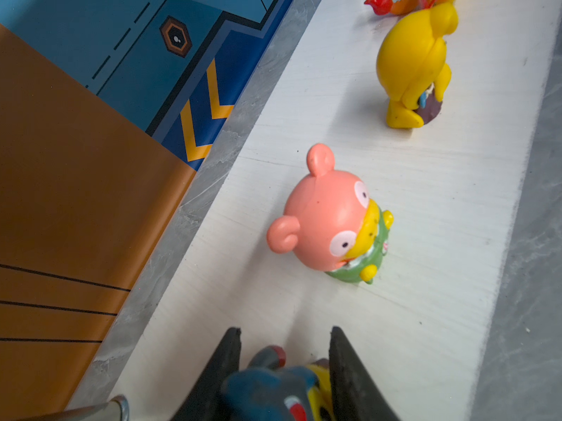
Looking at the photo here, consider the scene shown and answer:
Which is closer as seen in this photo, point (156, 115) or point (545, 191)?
point (545, 191)

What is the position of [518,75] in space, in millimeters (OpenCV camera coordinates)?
(134, -71, 129)

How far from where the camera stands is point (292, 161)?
18.9 cm

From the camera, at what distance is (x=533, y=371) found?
0.128 meters

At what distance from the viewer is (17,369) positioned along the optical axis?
290 millimetres

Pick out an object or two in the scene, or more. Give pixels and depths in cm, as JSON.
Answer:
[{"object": "pink figurine", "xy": [324, 222], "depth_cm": 8.8}]

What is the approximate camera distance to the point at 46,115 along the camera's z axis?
26.0 cm

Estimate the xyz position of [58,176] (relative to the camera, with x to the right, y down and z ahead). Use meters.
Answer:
(-0.260, -0.038, 0.279)

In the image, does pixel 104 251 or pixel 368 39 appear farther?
pixel 104 251

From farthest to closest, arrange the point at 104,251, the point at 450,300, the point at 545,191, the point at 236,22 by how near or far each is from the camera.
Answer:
1. the point at 236,22
2. the point at 104,251
3. the point at 545,191
4. the point at 450,300

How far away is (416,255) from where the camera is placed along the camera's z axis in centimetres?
12.0

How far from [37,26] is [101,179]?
15.6 cm

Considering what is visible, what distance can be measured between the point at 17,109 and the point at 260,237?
28.8 centimetres

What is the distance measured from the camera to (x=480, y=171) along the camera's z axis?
12.0 centimetres

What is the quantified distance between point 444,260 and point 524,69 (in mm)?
114

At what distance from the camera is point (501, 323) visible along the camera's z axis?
141mm

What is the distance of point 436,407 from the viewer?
9.5cm
